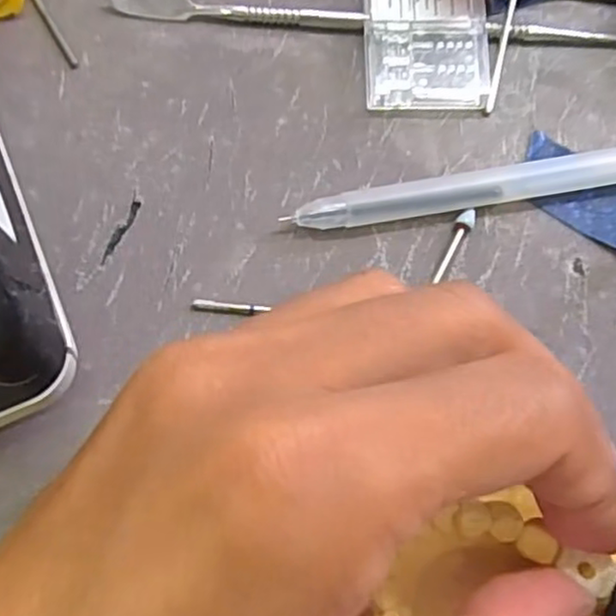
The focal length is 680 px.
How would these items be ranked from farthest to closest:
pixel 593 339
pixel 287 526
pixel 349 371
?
pixel 593 339 → pixel 349 371 → pixel 287 526

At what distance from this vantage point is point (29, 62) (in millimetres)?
190

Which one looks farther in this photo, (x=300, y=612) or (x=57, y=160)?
(x=57, y=160)

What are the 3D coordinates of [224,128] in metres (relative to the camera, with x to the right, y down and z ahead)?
(-0.023, -0.050, 0.188)

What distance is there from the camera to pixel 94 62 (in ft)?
0.63

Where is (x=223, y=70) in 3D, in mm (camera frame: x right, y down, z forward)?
(-24, -68, 194)

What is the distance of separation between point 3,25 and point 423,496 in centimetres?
18.0

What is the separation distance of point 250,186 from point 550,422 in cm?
10.7

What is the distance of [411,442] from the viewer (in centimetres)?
9.1

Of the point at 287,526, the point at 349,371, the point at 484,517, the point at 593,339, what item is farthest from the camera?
the point at 593,339

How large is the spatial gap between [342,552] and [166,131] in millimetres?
135

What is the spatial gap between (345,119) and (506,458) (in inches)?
4.72

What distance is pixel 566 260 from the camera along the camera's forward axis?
0.18 meters

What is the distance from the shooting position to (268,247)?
0.18m

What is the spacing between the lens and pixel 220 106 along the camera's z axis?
0.624ft

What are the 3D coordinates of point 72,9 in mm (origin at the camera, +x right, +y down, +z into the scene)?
(-69, -88, 196)

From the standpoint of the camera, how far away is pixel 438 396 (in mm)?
98

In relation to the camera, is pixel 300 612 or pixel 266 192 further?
pixel 266 192

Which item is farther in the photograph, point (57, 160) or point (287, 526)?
point (57, 160)

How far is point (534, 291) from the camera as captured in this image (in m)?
0.18

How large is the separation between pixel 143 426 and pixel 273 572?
2.9 centimetres

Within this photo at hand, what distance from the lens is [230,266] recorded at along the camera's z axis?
0.17m

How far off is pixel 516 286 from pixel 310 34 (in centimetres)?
9.4
